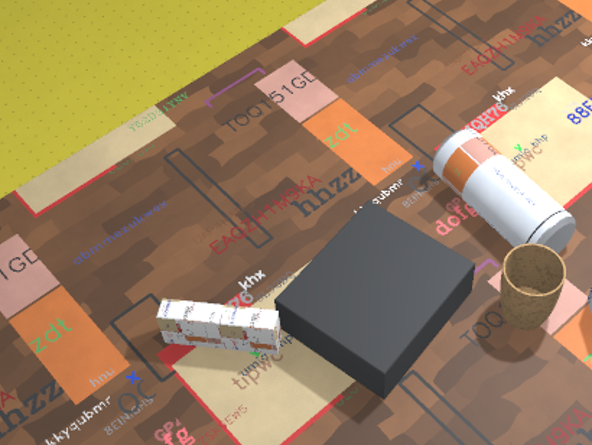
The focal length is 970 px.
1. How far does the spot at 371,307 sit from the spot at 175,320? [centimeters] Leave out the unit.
15.4
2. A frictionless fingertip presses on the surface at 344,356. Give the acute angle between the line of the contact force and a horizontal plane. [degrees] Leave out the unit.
1
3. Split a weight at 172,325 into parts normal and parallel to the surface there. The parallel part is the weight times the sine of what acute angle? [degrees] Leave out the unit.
89
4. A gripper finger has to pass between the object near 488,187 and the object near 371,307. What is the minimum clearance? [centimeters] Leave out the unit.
4.9
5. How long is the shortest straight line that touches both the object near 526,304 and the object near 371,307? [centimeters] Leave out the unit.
2.3
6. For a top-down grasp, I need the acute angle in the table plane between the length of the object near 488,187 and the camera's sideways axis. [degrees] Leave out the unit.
54
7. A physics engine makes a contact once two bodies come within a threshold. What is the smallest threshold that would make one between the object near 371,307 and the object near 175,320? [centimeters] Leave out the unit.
0.4
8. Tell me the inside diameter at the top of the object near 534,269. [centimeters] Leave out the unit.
4.6
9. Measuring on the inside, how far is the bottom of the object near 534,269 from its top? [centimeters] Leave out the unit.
5.6
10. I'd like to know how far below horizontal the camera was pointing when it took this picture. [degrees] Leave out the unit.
54
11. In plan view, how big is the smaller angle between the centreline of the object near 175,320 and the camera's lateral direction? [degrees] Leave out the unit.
10
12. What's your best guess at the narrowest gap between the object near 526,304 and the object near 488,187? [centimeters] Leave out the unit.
1.3
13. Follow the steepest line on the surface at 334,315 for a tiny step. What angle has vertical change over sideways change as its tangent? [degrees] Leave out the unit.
0
